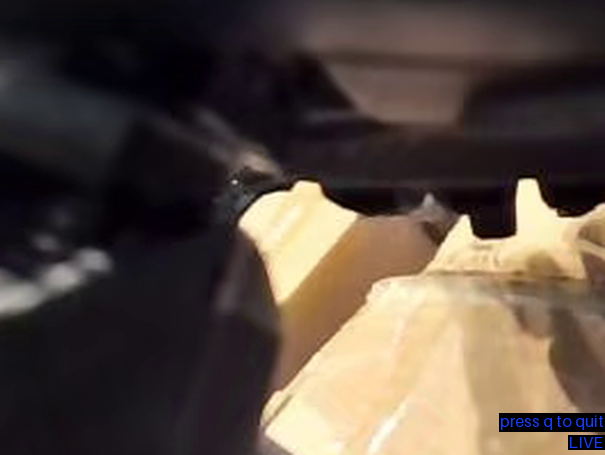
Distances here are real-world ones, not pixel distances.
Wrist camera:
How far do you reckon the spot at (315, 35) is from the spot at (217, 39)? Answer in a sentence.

The direct distance between the spot at (315, 35) and the spot at (217, 39) works out to 0.7 cm.

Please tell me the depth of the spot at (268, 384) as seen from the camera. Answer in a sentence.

In camera coordinates, the spot at (268, 384) has a depth of 6.2 cm.

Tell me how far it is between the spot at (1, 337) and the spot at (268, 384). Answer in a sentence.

The distance separating the spot at (1, 337) and the spot at (268, 384) is roughly 2.4 cm.

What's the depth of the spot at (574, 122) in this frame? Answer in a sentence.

From where the picture was taken, the spot at (574, 122) is about 5.8 cm away.

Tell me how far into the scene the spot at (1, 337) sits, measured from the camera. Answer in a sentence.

The spot at (1, 337) appears at a camera distance of 4.4 cm.

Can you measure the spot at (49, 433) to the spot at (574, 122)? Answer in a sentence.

In the real scene, the spot at (49, 433) and the spot at (574, 122) are separated by 4.6 cm, point to point.

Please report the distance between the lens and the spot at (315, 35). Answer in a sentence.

Relative to the camera, the spot at (315, 35) sits at a depth of 5.4 cm.

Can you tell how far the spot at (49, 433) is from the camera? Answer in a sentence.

The picture puts the spot at (49, 433) at a depth of 4.5 cm.

